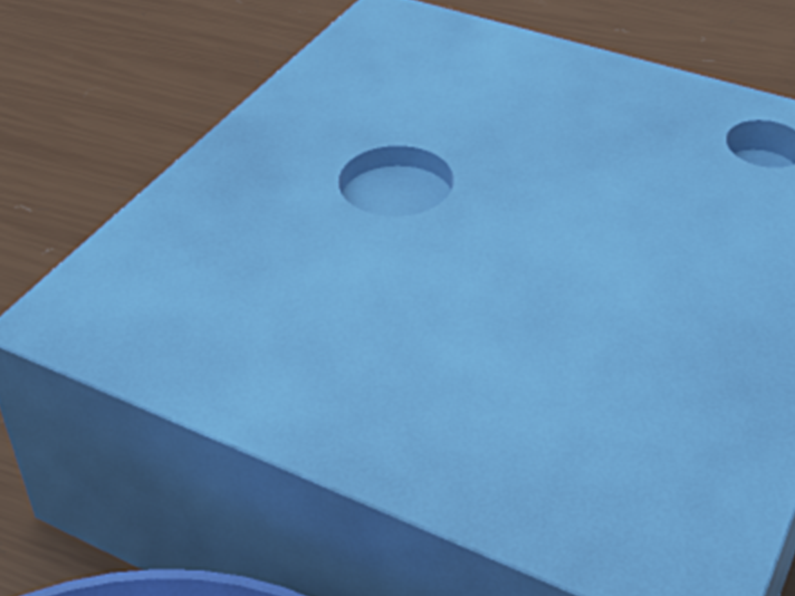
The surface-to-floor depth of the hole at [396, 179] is 0.007 meters.
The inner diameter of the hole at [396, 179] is 0.031 meters.
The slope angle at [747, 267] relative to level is 0°.
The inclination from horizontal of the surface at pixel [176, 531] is 90°.
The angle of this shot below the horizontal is 43°.
